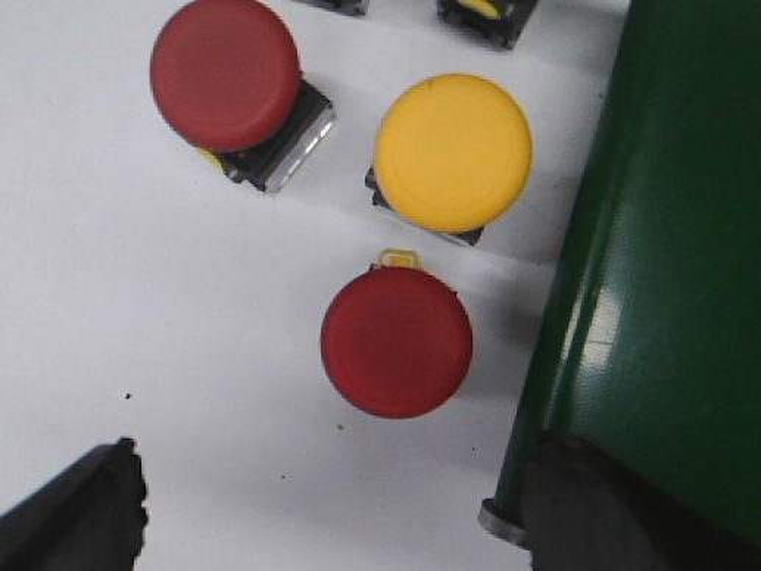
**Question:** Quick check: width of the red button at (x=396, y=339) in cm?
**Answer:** 3.8 centimetres

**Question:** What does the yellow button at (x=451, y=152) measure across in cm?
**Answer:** 3.8 centimetres

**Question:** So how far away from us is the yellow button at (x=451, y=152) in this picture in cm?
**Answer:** 17.7 centimetres

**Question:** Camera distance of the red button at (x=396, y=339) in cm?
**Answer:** 18.0 centimetres

